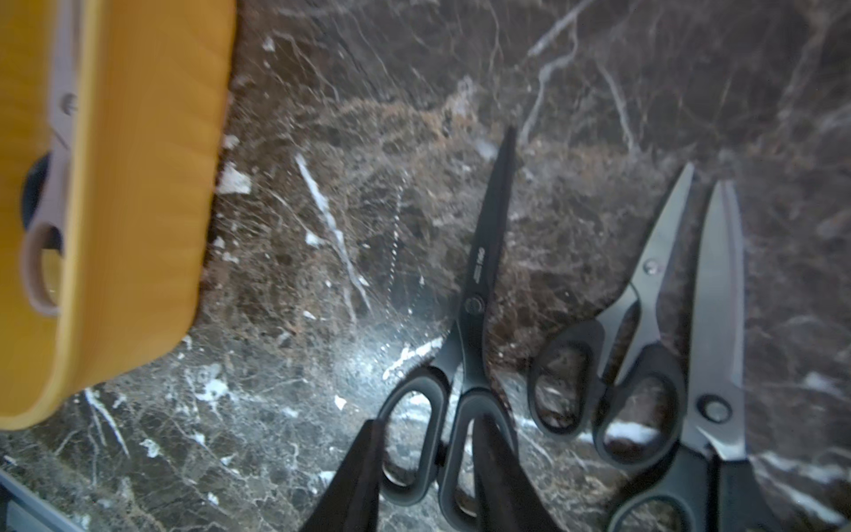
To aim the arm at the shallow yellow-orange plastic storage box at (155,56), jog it 10.9 cm left and 10.5 cm up.
